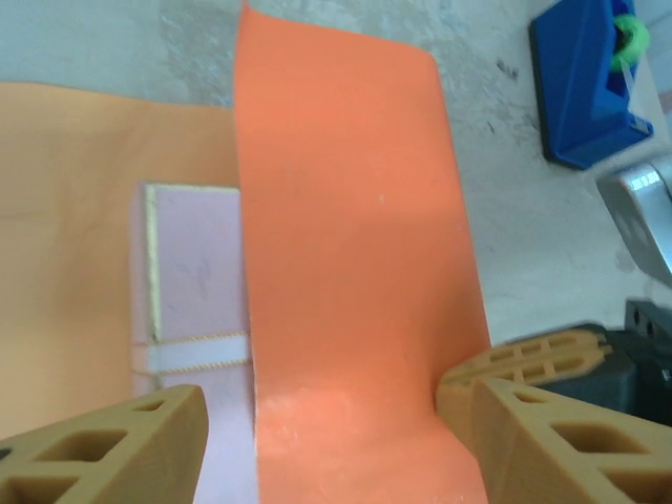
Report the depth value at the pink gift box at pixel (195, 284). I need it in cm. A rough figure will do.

13

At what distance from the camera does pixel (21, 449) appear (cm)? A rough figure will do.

7

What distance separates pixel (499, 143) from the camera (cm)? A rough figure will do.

34

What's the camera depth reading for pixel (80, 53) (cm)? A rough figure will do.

19

